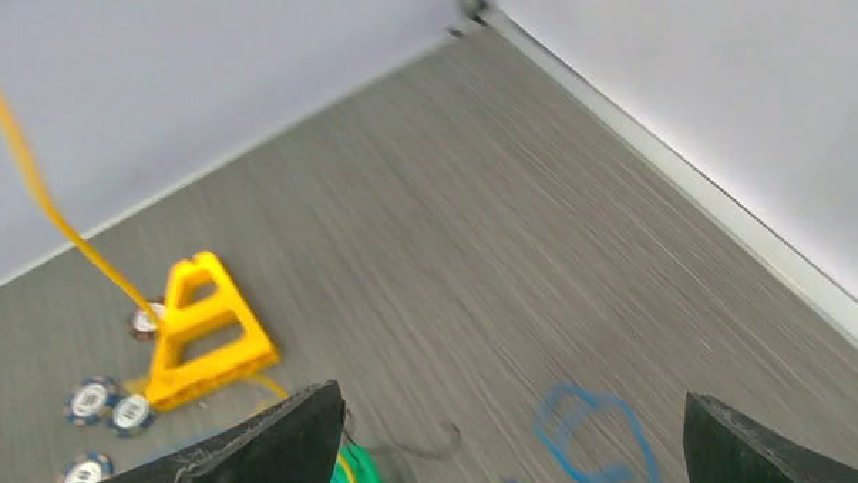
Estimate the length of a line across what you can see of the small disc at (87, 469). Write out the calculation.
True span ≈ 3.9 cm
Opposite edges: (59, 479), (110, 462)
Span in pixels = √((110 - 59)² + (479 - 462)²) = 54 px
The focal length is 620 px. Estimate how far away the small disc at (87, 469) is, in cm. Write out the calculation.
Distance from the camera = focal length × true span / span in pixels = 620 × 3.9 / 54 = 44.8 cm
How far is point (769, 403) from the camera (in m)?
0.38
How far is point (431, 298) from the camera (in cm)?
46.3
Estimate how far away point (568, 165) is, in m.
0.51
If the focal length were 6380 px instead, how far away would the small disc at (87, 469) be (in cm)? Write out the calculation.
Distance from the camera = focal length × true span / span in pixels = 6380 × 3.9 / 54 = 460.8 cm
